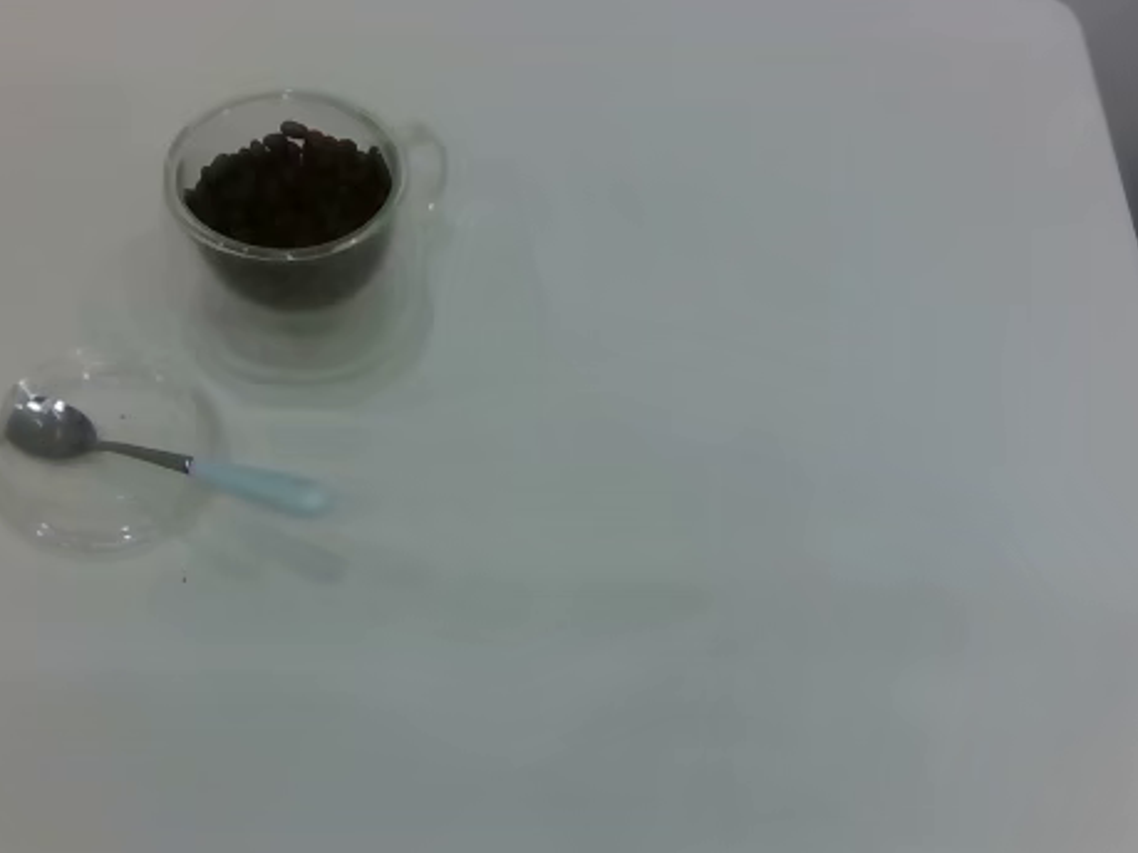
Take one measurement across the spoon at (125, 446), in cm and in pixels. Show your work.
True span ≈ 12.3 cm
Edge pixels: (8, 420), (323, 490)
Span in the image = √((323 - 8)² + (490 - 420)²) = 323 px
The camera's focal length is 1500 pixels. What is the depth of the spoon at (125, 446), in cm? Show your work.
Depth = focal length · true span / span in the image = 1500 · 12.3 / 323 = 57.1 cm
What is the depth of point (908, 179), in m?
0.66
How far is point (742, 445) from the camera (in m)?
0.58
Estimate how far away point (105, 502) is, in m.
0.56
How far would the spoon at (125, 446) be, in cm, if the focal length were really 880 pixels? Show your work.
Depth = focal length · true span / span in the image = 880 · 12.3 / 323 = 33.5 cm
